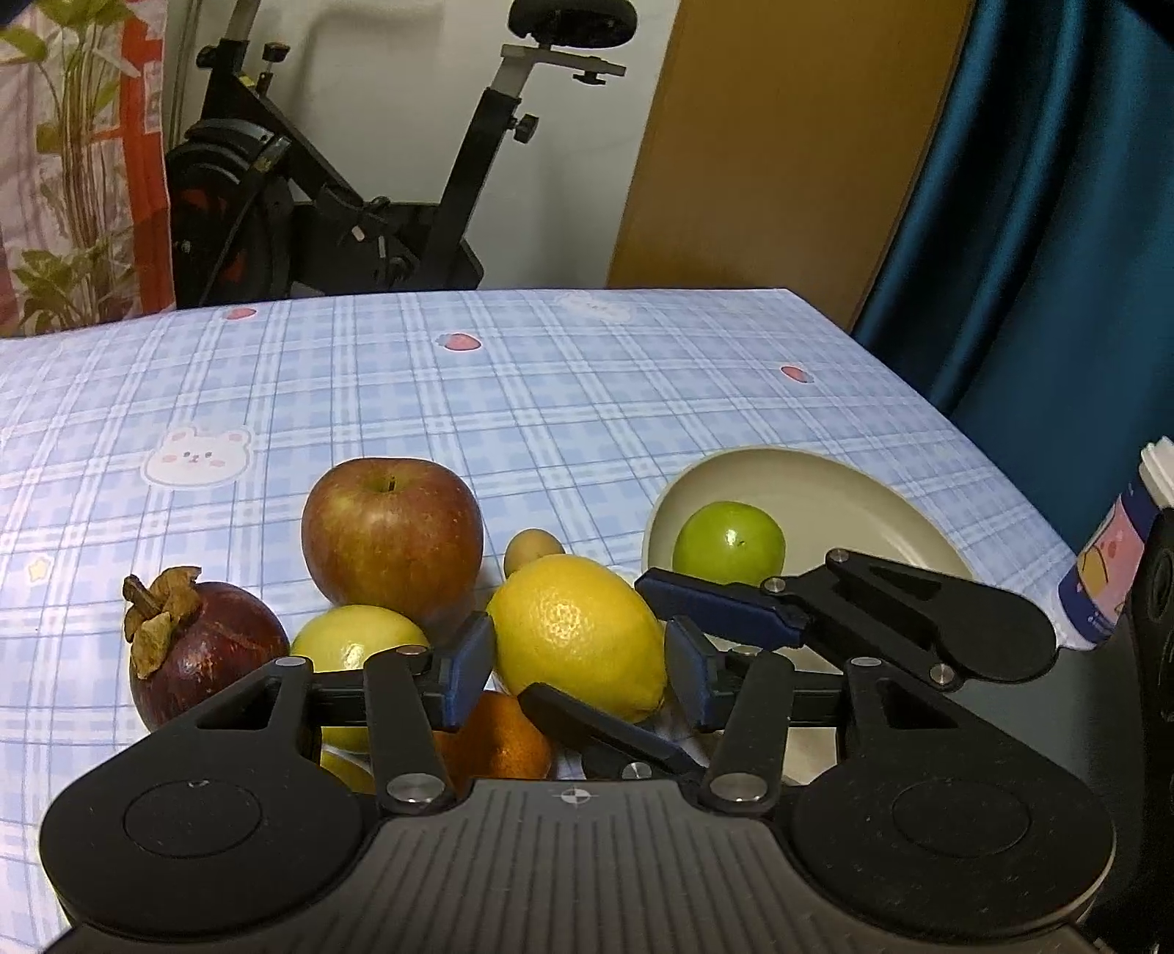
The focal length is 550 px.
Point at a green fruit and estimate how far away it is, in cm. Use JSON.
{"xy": [728, 539], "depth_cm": 18.7}
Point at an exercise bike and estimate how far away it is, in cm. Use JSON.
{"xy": [352, 197], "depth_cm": 73.2}
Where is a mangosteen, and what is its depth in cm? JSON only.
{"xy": [201, 649], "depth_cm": 11.2}
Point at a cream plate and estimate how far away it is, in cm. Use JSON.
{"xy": [858, 492], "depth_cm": 27.8}
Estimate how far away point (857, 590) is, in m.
0.136
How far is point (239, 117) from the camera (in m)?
0.680
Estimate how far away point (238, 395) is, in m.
0.264
